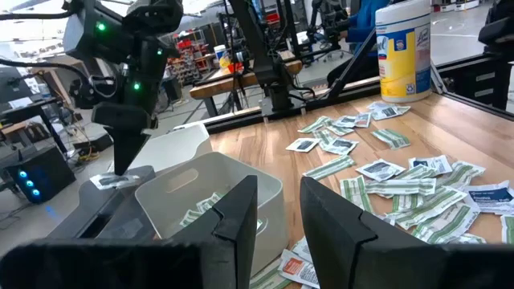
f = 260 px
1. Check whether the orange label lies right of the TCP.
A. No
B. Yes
B
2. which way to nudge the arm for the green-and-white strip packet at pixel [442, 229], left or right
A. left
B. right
B
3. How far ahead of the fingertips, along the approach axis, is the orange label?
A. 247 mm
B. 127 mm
B
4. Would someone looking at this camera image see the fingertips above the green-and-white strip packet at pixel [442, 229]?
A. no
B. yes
B
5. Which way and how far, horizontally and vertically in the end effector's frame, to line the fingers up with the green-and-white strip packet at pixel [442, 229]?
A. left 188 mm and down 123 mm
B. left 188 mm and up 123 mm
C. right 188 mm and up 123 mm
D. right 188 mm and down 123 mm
D
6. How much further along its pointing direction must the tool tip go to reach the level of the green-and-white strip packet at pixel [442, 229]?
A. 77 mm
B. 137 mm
B
